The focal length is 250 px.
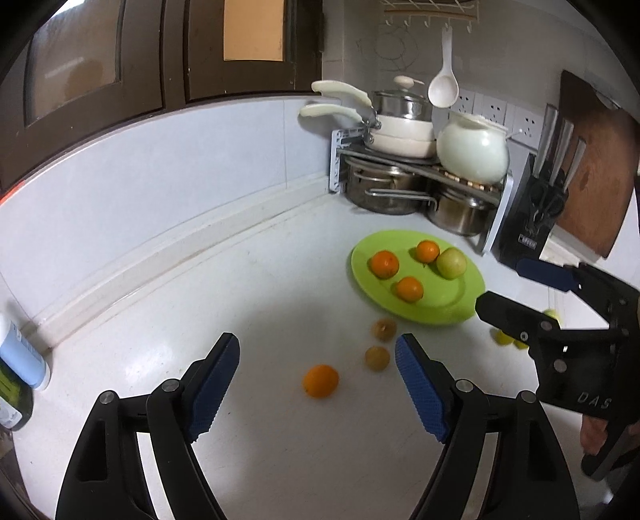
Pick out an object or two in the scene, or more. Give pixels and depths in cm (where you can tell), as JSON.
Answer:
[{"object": "wooden board", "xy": [596, 168]}, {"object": "green apple", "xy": [451, 262], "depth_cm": 33.4}, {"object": "corner rack", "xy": [407, 168], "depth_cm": 43.4}, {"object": "black knife block", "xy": [534, 216]}, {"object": "lime green plate", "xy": [447, 301], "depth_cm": 31.9}]

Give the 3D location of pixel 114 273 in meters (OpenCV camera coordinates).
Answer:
(-0.329, 0.004, 0.298)

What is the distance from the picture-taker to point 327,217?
20.23 inches

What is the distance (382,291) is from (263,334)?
0.537 ft

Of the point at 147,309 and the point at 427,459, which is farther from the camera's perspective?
the point at 147,309

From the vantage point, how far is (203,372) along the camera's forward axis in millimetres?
78

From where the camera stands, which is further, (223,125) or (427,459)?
(223,125)

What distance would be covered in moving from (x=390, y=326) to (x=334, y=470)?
16.8cm

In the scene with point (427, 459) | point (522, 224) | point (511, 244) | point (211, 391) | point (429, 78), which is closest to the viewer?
point (211, 391)

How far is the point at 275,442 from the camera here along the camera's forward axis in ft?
0.613

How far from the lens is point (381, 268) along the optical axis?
1.103 feet

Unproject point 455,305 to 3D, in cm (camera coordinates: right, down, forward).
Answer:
(19.6, 4.8, 30.8)

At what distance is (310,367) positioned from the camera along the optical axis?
25.2 cm

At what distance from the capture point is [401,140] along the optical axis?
43.1cm

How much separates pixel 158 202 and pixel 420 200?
1.771ft

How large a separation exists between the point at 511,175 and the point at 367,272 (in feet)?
1.154

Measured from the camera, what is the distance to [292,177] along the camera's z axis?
0.520 meters

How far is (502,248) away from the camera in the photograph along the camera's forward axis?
0.405 metres
